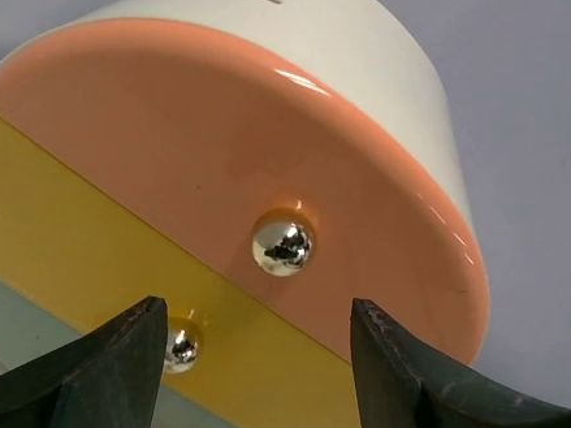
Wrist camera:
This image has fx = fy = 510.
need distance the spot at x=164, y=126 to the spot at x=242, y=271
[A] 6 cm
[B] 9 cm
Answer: A
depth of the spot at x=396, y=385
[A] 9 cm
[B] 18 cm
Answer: A
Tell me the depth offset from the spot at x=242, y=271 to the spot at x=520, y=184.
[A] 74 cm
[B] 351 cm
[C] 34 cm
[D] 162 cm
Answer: C
